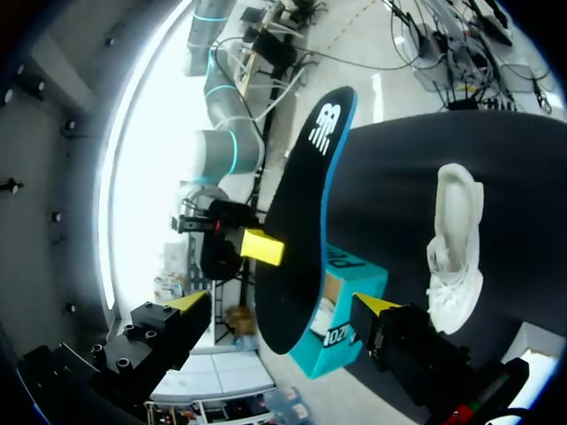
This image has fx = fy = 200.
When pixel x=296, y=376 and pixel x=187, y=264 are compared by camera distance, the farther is pixel x=187, y=264.
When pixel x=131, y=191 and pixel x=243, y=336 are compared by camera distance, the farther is pixel x=243, y=336.
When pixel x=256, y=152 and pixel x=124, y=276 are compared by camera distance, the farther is pixel x=124, y=276.
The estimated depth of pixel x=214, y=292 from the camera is 2.61 m.
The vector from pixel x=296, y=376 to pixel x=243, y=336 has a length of 1.30 m.
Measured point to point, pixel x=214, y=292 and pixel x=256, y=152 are 2.74 m apart.
